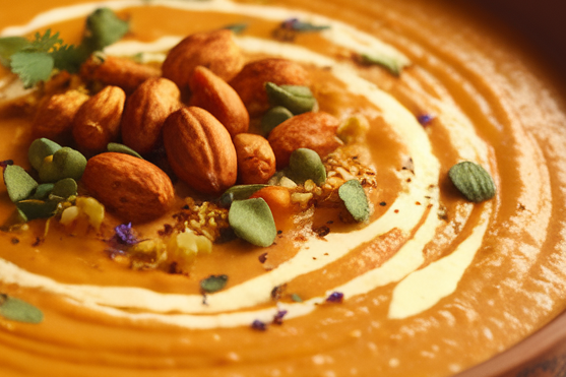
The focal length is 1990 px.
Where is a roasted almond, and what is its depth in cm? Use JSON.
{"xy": [129, 186], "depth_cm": 41.5}
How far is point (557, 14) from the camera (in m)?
0.464
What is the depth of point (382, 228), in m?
0.416
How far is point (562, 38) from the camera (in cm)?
46.4
